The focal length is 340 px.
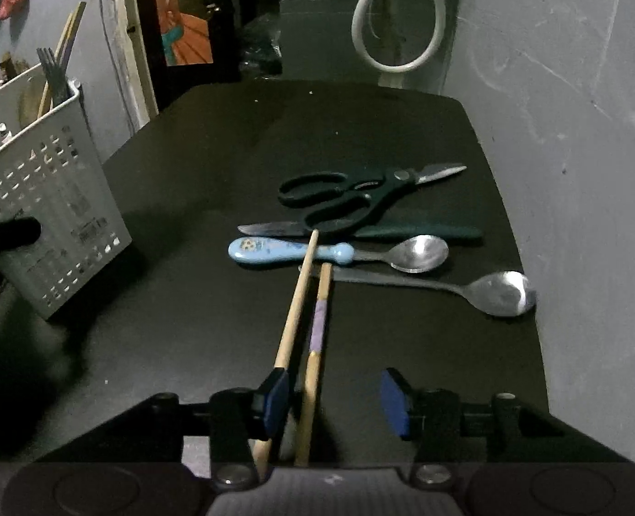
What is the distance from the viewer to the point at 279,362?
0.179 meters

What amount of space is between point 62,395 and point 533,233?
1.221 feet

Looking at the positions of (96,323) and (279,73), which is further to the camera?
(279,73)

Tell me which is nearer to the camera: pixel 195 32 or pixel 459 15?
pixel 459 15

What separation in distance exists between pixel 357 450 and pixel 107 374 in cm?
16.6

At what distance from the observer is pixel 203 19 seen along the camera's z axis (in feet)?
4.296

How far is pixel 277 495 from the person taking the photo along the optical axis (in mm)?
46

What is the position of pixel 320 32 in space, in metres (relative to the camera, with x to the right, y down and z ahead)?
(-0.002, -0.763, 0.964)

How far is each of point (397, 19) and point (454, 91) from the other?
0.247m

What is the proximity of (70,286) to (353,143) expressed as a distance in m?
0.318

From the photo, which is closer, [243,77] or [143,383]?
[143,383]

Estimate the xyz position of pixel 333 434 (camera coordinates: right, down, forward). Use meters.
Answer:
(0.008, 0.093, 0.162)

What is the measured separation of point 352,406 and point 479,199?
233 millimetres

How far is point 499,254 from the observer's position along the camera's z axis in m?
0.251

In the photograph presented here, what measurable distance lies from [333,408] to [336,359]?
3.0cm

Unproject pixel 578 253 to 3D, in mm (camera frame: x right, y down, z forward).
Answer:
(159, -7, 164)

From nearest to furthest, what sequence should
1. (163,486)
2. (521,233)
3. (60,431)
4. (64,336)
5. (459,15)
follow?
1. (163,486)
2. (60,431)
3. (64,336)
4. (521,233)
5. (459,15)

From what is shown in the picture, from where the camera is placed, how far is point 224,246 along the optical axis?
0.854ft

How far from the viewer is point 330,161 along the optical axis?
1.128 ft

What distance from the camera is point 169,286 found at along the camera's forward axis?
235 mm

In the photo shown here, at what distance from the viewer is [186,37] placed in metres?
1.402

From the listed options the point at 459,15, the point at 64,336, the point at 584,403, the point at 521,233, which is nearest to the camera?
the point at 584,403

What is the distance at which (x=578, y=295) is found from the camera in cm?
16.0
